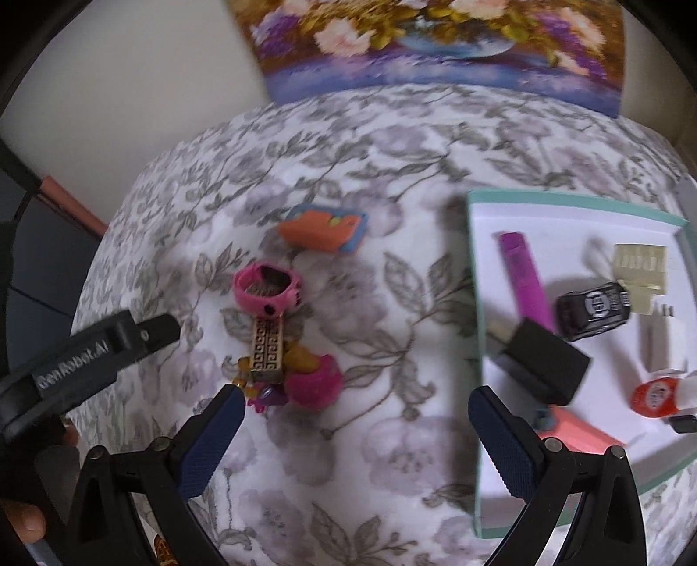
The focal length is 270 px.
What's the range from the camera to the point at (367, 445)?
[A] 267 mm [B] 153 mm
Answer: B
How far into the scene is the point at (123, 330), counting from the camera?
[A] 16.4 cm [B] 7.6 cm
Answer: B
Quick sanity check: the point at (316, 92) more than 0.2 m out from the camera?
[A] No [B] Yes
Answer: B
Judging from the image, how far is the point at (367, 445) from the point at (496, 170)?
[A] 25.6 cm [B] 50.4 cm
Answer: A
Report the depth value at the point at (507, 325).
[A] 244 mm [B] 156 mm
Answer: B
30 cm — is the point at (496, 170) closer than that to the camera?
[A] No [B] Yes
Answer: B
